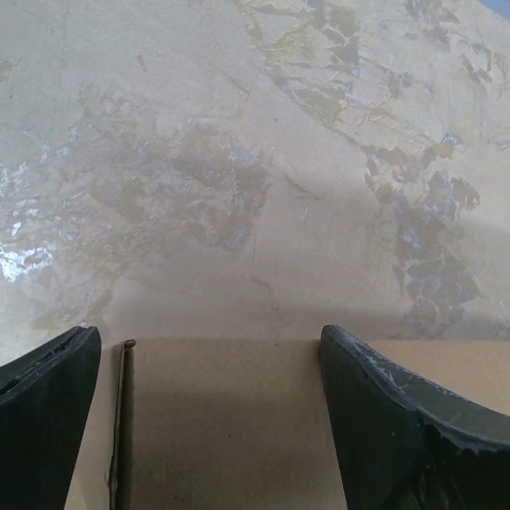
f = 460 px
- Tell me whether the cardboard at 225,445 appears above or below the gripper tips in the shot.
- Below.
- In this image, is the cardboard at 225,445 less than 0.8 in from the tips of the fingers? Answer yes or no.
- No.
